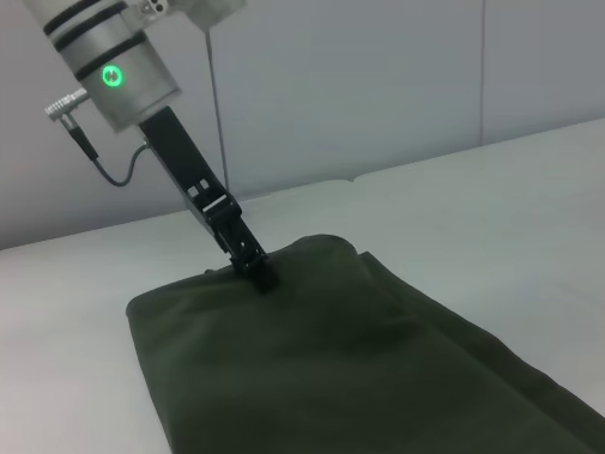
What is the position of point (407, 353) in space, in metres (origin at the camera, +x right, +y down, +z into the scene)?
(0.075, 0.091, 0.518)

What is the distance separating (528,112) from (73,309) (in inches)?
28.14

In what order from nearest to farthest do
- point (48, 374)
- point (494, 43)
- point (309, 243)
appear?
point (48, 374), point (309, 243), point (494, 43)

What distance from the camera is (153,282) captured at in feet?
2.25

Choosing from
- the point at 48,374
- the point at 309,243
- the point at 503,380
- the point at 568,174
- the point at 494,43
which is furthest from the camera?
the point at 494,43

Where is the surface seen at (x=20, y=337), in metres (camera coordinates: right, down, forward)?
(-0.230, 0.090, 0.603)

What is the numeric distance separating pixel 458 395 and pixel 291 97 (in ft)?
1.75

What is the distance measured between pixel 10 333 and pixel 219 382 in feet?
0.71

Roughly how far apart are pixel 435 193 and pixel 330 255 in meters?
0.22

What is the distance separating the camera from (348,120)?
3.115 feet

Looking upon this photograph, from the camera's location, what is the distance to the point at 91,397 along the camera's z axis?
506 mm

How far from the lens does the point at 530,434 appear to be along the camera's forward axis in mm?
423

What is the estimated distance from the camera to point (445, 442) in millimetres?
422

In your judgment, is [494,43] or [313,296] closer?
[313,296]

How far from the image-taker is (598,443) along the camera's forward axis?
40.9cm

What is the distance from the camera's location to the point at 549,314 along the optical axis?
55.8 centimetres

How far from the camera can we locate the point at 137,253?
0.76 meters

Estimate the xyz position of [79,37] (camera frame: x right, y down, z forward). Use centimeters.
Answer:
(-14.6, -12.4, 48.2)

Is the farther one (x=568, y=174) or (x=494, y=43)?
(x=494, y=43)

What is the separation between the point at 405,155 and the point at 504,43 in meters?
0.21

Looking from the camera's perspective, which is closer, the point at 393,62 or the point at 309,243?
the point at 309,243

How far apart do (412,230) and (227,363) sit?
0.980ft

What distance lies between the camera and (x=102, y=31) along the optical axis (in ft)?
1.59
